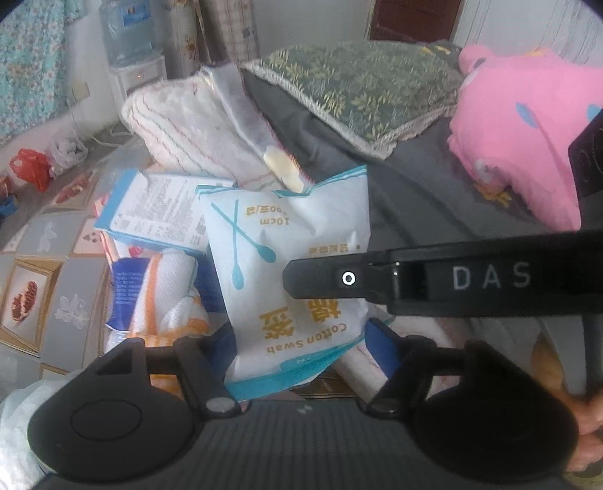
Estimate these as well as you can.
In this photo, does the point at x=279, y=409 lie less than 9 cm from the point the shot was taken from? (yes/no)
Yes.

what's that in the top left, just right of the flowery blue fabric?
a water dispenser with a bottle

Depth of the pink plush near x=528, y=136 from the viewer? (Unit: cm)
Approximately 26.3 cm.

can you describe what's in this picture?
a black gripper is holding a white and blue packet of cotton swabs in a room with a tiled floor, a grey-covered bed or sofa, a pillow and a plush toy.

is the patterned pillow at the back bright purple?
no, it's green

